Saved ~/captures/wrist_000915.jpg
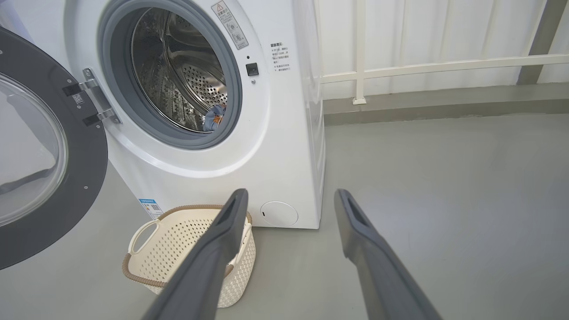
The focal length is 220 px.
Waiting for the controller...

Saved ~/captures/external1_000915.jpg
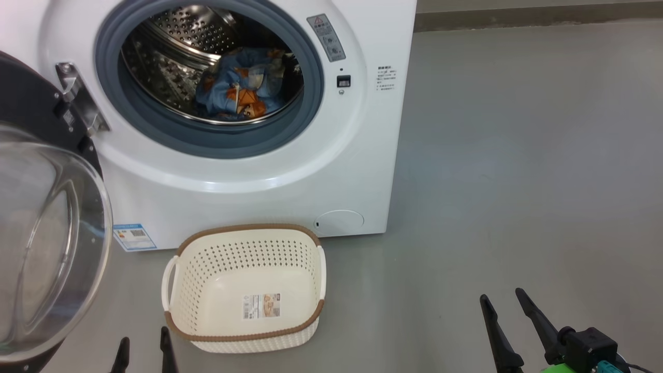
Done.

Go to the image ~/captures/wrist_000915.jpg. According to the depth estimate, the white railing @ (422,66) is 1.060m from the camera.
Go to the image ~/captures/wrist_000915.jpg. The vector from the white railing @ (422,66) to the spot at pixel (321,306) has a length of 1.142m.
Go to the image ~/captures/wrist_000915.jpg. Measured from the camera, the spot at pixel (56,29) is 0.405m away.
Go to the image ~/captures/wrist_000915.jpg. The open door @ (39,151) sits 0.388m from the camera.
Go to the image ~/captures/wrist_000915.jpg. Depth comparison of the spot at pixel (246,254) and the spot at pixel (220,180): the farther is the spot at pixel (220,180).
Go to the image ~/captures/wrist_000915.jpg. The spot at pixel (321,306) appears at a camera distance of 0.457m.
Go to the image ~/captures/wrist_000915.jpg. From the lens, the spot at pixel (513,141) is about 0.813m away.
